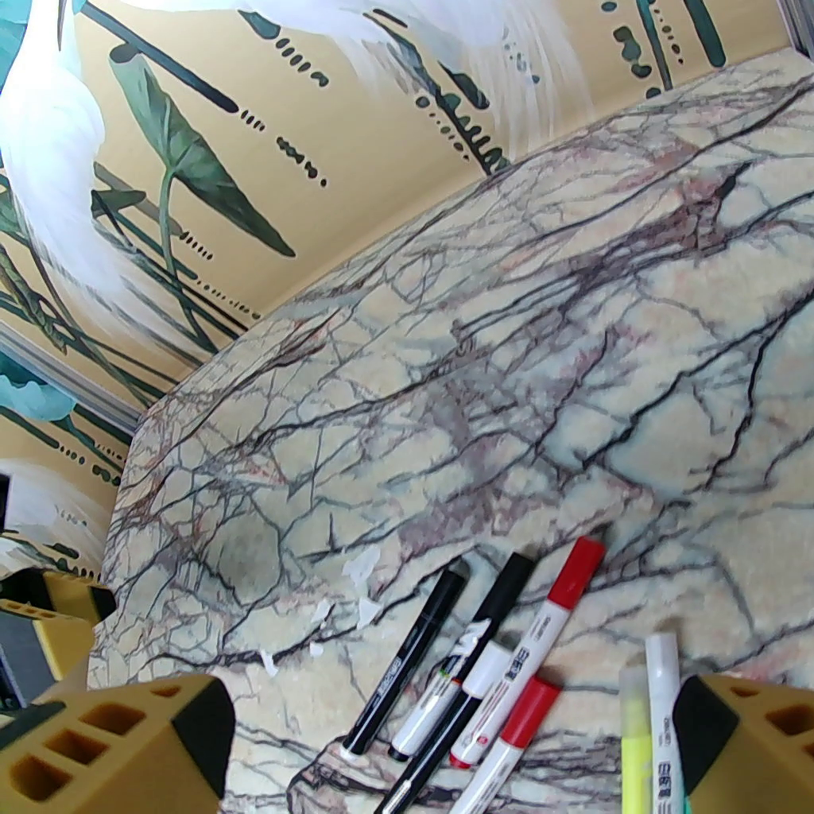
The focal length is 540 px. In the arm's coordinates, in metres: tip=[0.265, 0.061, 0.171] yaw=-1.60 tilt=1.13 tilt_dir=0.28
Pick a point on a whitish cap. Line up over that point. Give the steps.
Whitish cap: pixel (662, 657)
Spot straight below the gripper: (664, 680)
Offset right in the image ≈ 0.001 m
Offset up in the image ≈ 0.011 m
Image right, in the arm's axes = (cos(yaw), sin(yaw)) = (cos(-1.60), sin(-1.60)) = (-0.029, -1.000)
Image up, in the arm's axes = (-sin(yaw), cos(yaw)) = (1.000, -0.029)
Move = offset right × image right + offset up × image up = 0.001 × (-0.029, -1.000) + 0.011 × (1.000, -0.029) = (0.011, -0.001) m
Goal = tip + move = (0.265, 0.061) + (0.011, -0.001) = (0.276, 0.060) m
Distance to move = √(0.011² + (-0.001)²) = 0.011 m
Lined up before the move (within 0.02 m)? 0.011 < 0.02, so yes
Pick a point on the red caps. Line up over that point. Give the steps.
Red caps: pixel (579, 567)
Spot straight below the gripper: (664, 680)
Offset right in the image ≈ -0.039 m
Offset up in the image ≈ 0.065 m
Image right, in the arm's axes = (cos(yaw), sin(yaw)) = (cos(-1.60), sin(-1.60)) = (-0.029, -1.000)
Image up, in the arm's axes = (-sin(yaw), cos(yaw)) = (1.000, -0.029)
Move = offset right × image right + offset up × image up = -0.039 × (-0.029, -1.000) + 0.065 × (1.000, -0.029) = (0.066, 0.037) m
Goal = tip + move = (0.265, 0.061) + (0.066, 0.037) = (0.331, 0.098) m
Distance to move = √(0.066² + 0.037²) = 0.076 m
Lined up before the move (within 0.02 m)? 0.076 ≥ 0.02, so no
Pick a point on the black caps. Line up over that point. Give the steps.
Black caps: pixel (449, 589)
Spot straight below the gripper: (664, 680)
Offset right in the image ≈ -0.120 m
Offset up in the image ≈ 0.067 m
Image right, in the arm's axes = (cos(yaw), sin(yaw)) = (cos(-1.60), sin(-1.60)) = (-0.029, -1.000)
Image up, in the arm's axes = (-sin(yaw), cos(yaw)) = (1.000, -0.029)
Move = offset right × image right + offset up × image up = -0.120 × (-0.029, -1.000) + 0.067 × (1.000, -0.029) = (0.070, 0.118) m
Goal = tip + move = (0.265, 0.061) + (0.070, 0.118) = (0.335, 0.179) m
Distance to move = √(0.070² + 0.118²) = 0.137 m
Lined up before the move (within 0.02 m)? 0.137 ≥ 0.02, so no
